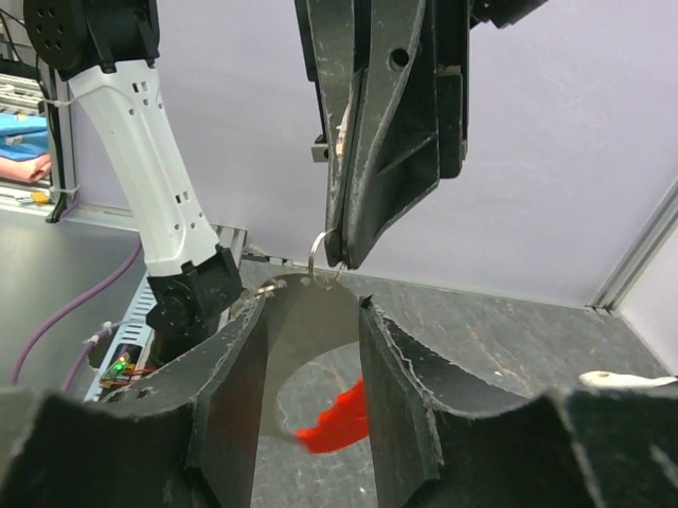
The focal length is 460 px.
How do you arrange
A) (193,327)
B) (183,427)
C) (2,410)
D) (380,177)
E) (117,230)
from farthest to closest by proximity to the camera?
(117,230), (193,327), (380,177), (183,427), (2,410)

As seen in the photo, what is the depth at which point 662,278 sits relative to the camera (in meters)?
0.831

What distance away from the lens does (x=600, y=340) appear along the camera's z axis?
0.785 metres

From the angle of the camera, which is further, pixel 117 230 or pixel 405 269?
pixel 405 269

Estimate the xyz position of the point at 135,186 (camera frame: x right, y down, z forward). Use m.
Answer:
(-0.189, -0.062, 0.415)

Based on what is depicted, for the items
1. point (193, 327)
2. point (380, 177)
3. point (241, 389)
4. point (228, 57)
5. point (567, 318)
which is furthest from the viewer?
point (567, 318)

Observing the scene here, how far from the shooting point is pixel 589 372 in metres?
0.704

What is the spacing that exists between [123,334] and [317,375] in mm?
242

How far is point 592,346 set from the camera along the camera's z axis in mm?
763

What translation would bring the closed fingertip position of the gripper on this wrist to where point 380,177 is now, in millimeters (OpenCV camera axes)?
(25, -48, 36)

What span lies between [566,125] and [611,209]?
19.6 cm

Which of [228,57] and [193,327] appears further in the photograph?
[228,57]

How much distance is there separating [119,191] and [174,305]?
0.386m

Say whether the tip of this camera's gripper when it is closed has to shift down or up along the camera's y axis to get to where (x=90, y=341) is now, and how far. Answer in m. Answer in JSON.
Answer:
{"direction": "down", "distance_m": 0.083}

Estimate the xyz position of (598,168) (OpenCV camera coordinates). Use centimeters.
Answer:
(43.1, -14.2, 78.0)

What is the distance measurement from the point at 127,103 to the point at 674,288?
0.888 meters

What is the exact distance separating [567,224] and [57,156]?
860 millimetres

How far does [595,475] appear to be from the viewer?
3.1 centimetres

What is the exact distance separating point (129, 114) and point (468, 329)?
561mm

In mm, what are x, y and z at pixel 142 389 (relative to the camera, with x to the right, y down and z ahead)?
(-33, 23, 74)

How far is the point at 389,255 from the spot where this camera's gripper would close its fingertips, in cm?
71.5

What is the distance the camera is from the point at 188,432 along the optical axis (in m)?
0.057

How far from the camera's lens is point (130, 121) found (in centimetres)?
38.9

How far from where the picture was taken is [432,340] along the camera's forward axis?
0.677 m

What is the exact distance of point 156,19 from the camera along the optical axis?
405 mm

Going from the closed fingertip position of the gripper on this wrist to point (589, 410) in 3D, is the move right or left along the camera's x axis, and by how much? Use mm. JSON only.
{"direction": "right", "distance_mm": 27}

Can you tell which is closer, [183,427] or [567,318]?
[183,427]
